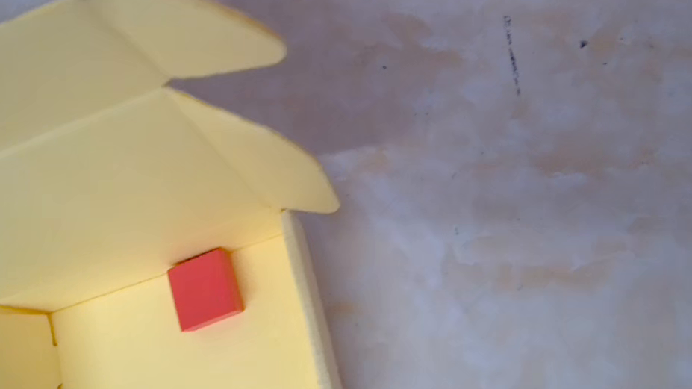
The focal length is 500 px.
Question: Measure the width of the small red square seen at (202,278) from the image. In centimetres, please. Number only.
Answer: 3.2

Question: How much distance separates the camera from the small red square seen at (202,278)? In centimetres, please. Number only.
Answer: 24.7

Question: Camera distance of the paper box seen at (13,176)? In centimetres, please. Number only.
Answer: 14.6

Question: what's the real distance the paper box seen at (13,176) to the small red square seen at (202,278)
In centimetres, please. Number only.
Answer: 11.5

